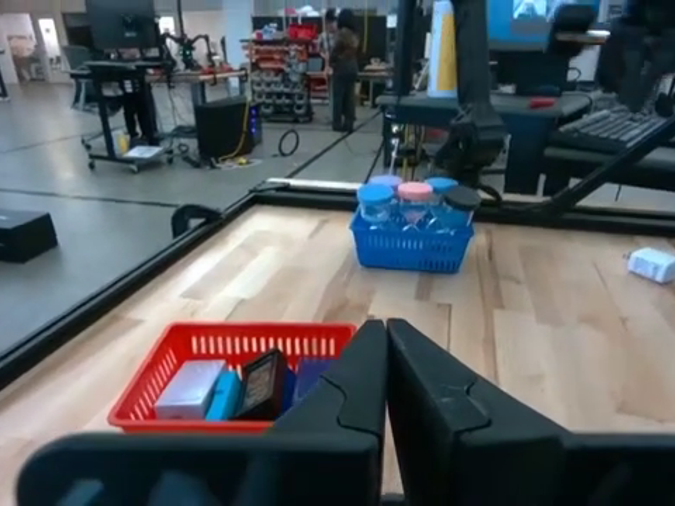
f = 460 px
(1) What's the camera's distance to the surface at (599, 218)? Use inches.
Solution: 27.7 inches
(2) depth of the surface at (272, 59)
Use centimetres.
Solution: 489.2 centimetres
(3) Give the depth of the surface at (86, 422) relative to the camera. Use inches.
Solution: 13.6 inches
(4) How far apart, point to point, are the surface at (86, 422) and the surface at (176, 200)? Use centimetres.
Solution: 331.5 centimetres
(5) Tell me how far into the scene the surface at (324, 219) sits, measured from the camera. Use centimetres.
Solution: 74.9 centimetres
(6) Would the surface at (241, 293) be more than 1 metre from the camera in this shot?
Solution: nope
